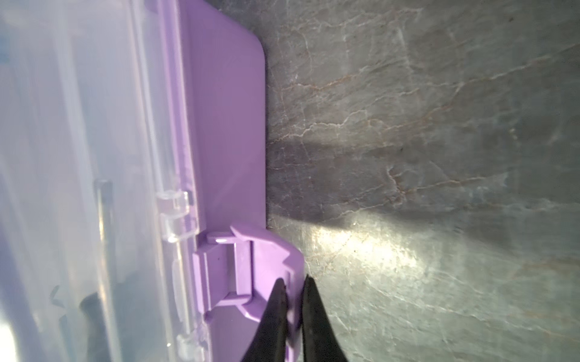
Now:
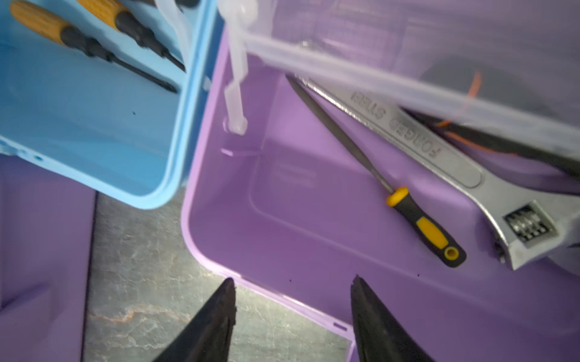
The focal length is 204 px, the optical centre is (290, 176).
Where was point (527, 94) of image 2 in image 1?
out of view
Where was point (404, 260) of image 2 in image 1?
out of view
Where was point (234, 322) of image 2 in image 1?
moved
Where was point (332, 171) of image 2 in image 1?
out of view
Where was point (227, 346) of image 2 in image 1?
on the gripper
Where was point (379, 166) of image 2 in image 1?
out of view
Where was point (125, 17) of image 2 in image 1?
out of view
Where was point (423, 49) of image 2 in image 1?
out of view
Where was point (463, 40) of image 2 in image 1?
out of view
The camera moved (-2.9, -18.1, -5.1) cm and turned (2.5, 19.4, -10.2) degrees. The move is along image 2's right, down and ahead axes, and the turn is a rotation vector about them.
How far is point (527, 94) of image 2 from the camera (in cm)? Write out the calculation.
In image 1: out of view, so can't triangulate
Depth ≈ 13.1 cm
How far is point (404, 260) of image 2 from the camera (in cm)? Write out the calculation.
In image 1: out of view, so can't triangulate
Depth ≈ 15.7 cm
